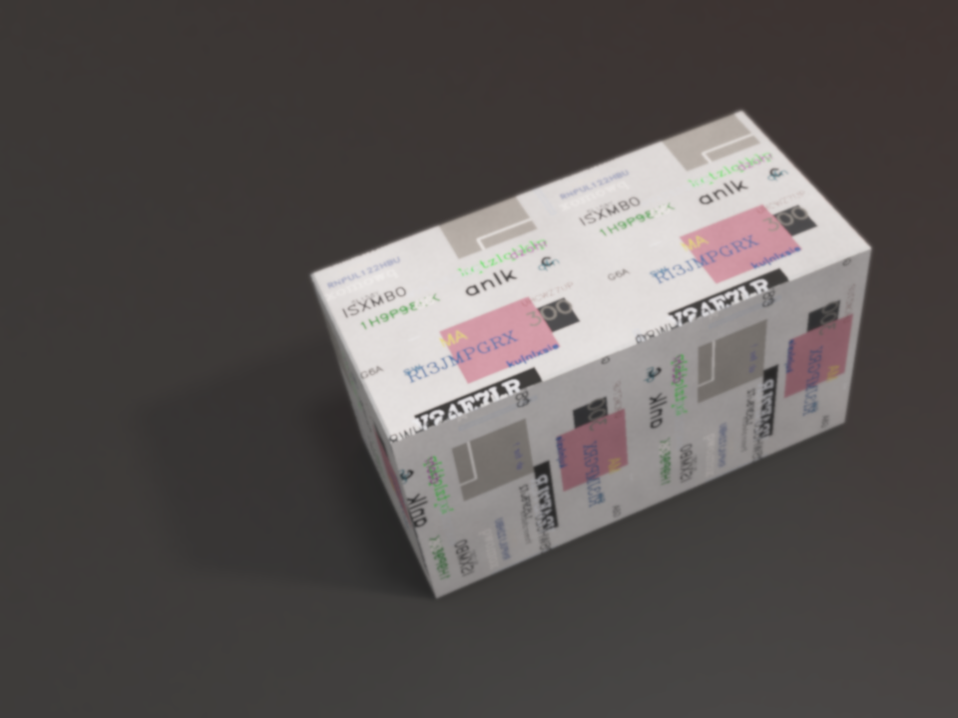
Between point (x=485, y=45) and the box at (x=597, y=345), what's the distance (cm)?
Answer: 24.1
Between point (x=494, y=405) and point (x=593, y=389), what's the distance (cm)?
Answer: 2.7
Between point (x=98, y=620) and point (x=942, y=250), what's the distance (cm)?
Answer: 28.3
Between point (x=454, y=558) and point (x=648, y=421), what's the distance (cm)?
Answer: 6.3
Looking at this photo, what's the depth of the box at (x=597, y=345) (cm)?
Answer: 30.5
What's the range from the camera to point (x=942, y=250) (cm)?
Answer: 40.9
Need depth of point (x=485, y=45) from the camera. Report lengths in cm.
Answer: 51.1
